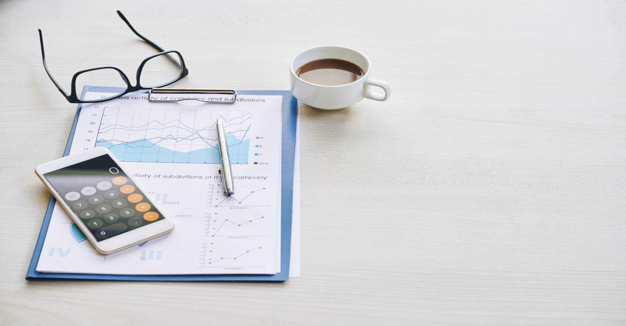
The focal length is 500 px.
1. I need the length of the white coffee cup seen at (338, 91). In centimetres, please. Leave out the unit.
10.5
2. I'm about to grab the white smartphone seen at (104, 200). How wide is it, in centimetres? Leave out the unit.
6.6
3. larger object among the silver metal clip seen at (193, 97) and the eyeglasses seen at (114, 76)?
eyeglasses
